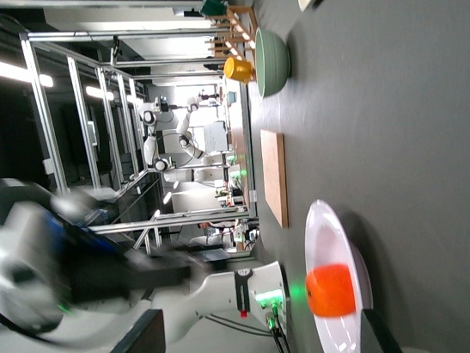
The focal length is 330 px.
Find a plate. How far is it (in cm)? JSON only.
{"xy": [329, 246], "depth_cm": 45.4}
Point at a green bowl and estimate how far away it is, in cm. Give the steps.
Pixel: (271, 51)
Edges: (272, 33), (272, 94)
Size in pixels = 94 − 33 = 61 px
Physical size ≈ 11.1 cm
Distance from the camera = focal length × physical size / size in pixels = 330 × 11.1 / 61 = 60.0 cm
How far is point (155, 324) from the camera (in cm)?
14.2
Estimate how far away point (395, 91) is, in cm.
27.9
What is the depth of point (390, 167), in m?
0.302
